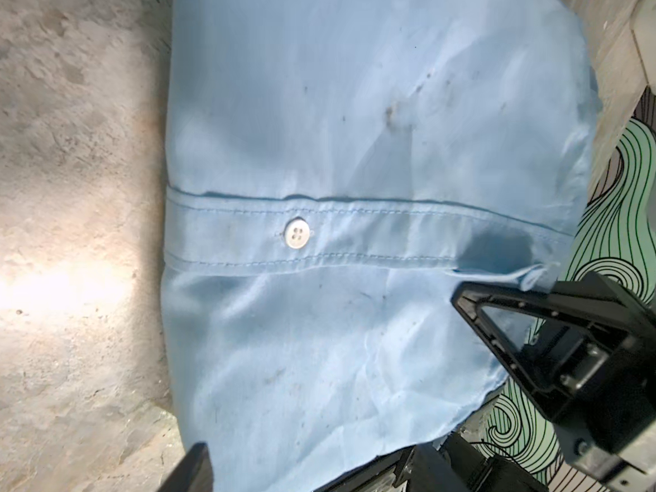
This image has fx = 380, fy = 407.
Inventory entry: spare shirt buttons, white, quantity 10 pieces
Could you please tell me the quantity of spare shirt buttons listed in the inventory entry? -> 10 pieces
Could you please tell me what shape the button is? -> Round
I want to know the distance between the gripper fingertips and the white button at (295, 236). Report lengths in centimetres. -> The fingertips are 7.8 cm from the white button at (295, 236).
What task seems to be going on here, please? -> A robotic gripper seems to be handling or folding a piece of clothing.
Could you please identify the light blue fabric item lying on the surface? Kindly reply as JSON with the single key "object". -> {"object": "shirt"}
